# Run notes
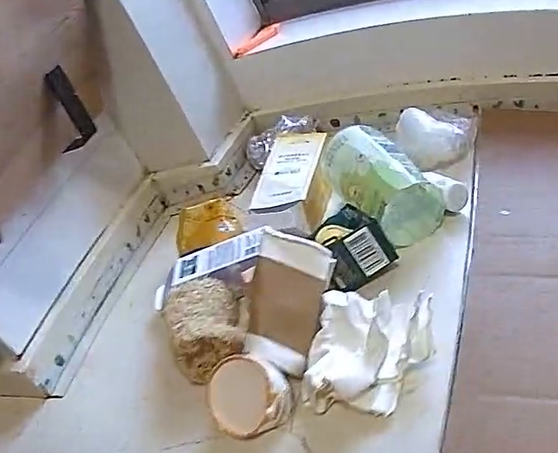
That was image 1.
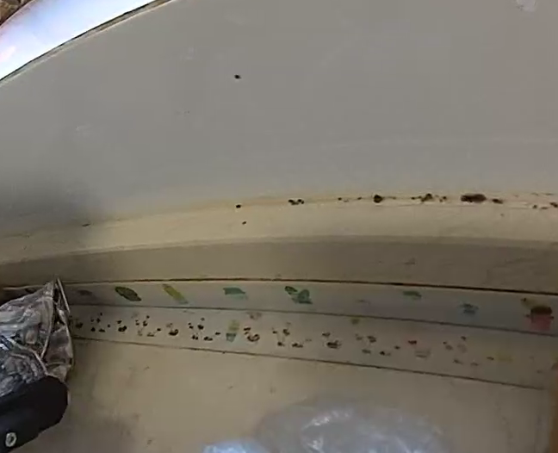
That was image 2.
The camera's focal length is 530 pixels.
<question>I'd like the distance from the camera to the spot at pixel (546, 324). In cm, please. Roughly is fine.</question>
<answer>14 centimetres</answer>
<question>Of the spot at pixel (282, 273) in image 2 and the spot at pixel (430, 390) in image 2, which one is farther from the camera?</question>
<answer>the spot at pixel (282, 273) in image 2</answer>
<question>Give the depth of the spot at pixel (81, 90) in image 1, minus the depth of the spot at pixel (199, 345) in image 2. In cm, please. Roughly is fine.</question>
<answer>27 centimetres</answer>
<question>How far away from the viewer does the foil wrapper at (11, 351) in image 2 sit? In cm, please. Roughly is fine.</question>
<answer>18 centimetres</answer>
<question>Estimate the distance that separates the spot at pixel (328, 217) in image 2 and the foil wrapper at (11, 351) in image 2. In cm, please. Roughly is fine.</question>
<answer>12 centimetres</answer>
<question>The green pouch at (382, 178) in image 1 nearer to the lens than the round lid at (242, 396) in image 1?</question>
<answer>no</answer>
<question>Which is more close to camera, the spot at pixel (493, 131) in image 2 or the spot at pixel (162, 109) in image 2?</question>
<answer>the spot at pixel (493, 131) in image 2</answer>
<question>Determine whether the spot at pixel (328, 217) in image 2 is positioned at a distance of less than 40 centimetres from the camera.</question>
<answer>yes</answer>
